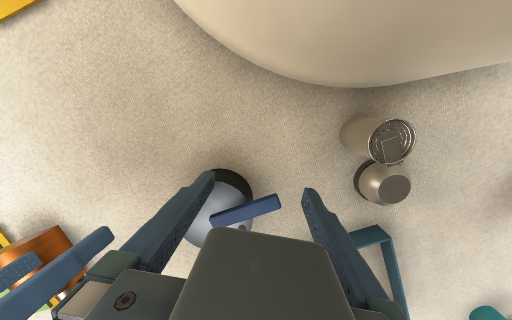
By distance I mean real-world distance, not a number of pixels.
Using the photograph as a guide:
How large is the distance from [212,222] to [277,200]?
0.06 m

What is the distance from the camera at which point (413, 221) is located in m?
0.23

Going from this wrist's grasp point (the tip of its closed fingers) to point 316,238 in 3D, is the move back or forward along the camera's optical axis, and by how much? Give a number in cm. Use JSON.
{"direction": "back", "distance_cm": 4.9}

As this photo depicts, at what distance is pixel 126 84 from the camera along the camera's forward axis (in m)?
0.19

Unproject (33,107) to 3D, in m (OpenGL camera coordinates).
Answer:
(-0.244, 0.058, -0.199)

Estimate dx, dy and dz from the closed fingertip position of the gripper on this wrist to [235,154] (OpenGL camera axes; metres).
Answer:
(-0.026, 0.032, -0.042)

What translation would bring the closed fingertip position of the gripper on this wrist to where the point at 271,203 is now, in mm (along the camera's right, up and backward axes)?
(11, -14, 4)

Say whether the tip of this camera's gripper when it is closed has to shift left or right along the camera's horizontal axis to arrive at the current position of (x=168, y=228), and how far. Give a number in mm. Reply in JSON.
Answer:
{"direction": "left", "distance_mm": 45}

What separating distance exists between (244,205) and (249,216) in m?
0.01

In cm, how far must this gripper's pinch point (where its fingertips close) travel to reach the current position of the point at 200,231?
7.4

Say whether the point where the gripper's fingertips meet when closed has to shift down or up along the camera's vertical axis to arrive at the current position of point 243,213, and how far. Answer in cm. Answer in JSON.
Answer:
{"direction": "down", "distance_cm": 2.4}

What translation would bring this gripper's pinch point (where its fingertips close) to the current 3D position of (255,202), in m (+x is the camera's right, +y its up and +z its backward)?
(-0.003, -0.013, 0.003)

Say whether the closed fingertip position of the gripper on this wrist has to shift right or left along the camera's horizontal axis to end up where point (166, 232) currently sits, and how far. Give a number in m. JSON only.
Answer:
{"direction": "left", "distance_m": 0.045}

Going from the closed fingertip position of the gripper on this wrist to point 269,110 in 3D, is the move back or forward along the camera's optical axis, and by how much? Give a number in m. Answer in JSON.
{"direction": "forward", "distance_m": 0.029}

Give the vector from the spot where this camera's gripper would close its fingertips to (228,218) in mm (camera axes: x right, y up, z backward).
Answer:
(-28, -29, -1)

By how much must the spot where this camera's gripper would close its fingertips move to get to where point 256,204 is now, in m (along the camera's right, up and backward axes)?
(-0.002, -0.015, 0.003)

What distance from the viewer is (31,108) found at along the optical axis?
200 mm

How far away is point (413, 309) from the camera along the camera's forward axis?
0.860 feet

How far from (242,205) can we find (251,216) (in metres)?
0.01

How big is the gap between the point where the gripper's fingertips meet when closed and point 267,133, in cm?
6.6
